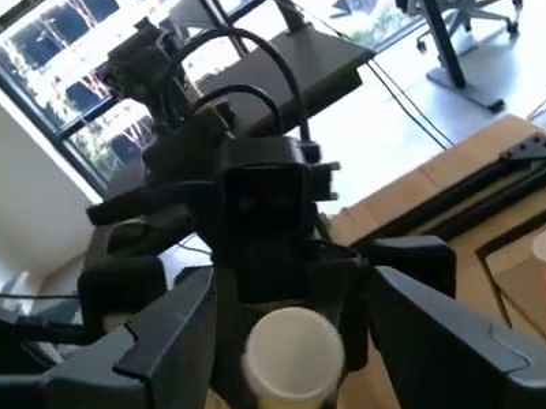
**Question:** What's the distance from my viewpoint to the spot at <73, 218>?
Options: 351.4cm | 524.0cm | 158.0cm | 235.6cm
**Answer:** 351.4cm

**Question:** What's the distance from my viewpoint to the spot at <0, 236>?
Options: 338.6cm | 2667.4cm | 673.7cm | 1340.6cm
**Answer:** 338.6cm

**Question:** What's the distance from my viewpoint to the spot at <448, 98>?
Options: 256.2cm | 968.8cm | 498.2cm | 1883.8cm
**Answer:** 256.2cm

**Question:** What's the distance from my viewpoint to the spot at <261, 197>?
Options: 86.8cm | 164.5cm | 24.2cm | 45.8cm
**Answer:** 24.2cm

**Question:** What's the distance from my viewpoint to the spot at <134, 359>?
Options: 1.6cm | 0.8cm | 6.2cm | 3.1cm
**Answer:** 6.2cm

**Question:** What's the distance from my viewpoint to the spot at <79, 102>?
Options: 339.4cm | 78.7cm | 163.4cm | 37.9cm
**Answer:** 339.4cm

